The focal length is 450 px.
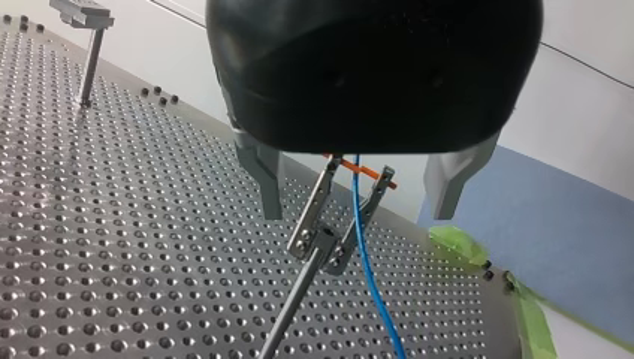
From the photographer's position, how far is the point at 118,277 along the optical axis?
0.32 metres

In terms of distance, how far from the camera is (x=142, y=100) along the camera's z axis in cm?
61.4

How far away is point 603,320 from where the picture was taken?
2.163 ft

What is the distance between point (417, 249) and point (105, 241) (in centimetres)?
36.2

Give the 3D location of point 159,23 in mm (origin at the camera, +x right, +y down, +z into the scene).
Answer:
(-405, -423, 1133)

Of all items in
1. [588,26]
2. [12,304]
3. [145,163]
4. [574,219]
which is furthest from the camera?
[588,26]

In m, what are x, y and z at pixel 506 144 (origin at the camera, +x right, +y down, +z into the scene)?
(0.487, -0.131, 1.205)

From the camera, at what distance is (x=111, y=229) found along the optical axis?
1.178ft

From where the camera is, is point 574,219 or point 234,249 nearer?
point 234,249

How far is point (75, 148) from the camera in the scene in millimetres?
440

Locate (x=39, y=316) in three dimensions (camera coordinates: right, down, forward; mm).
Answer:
(-168, 73, 270)

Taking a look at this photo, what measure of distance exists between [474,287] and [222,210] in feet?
1.01

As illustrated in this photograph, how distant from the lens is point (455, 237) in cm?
59.7

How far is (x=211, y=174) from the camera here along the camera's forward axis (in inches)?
20.13

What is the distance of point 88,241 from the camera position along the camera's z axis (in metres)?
0.34

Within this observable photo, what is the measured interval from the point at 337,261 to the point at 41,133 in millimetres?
354

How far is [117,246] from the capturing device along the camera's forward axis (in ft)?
1.14

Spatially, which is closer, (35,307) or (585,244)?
(35,307)

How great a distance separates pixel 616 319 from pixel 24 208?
746 mm

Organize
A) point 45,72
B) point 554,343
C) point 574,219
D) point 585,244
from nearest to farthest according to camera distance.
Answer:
1. point 554,343
2. point 45,72
3. point 585,244
4. point 574,219

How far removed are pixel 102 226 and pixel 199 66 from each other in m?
0.86

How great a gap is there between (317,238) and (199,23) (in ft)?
3.33

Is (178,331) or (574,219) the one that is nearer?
(178,331)
